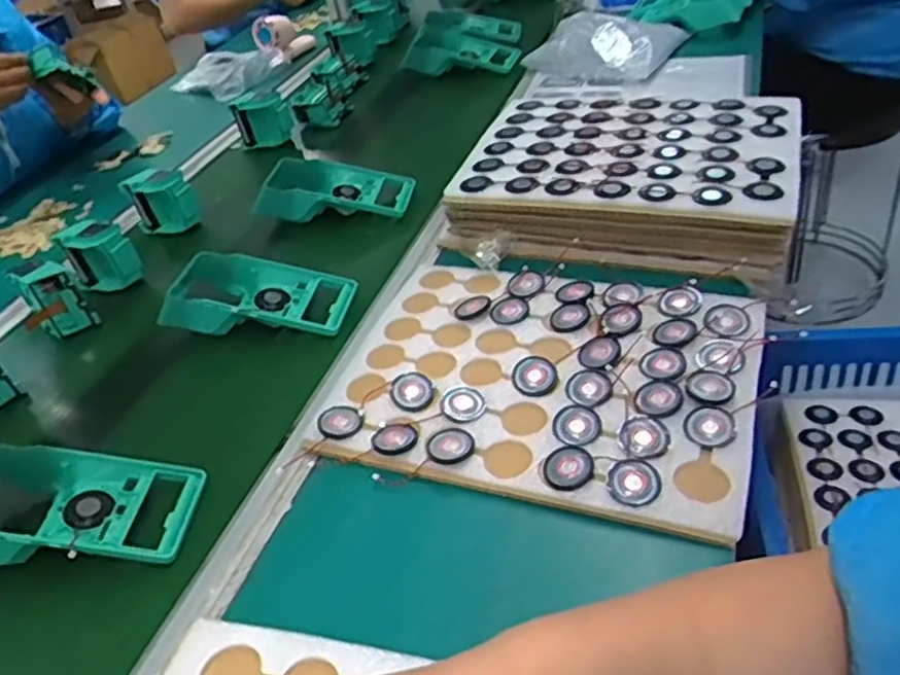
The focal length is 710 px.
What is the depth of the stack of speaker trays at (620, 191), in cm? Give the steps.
Endpoints: (443, 191), (797, 205)
Actual size ≈ 37.7 cm
Size in the image = √((797 - 443)² + (205 - 191)²) = 354 px
Depth = focal length · actual size / size in the image = 710 · 37.7 / 354 = 75.6 cm
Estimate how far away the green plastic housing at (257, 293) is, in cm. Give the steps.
Endpoints: (168, 290), (351, 304)
Actual size ≈ 18.6 cm
Size in the image = √((351 - 168)² + (304 - 290)²) = 184 px
Depth = focal length · actual size / size in the image = 710 · 18.6 / 184 = 71.8 cm
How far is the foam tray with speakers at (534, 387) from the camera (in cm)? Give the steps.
Endpoints: (334, 387), (750, 478)
Actual size ≈ 34.5 cm
Size in the image = √((750 - 334)² + (478 - 387)²) = 426 px
Depth = focal length · actual size / size in the image = 710 · 34.5 / 426 = 57.5 cm
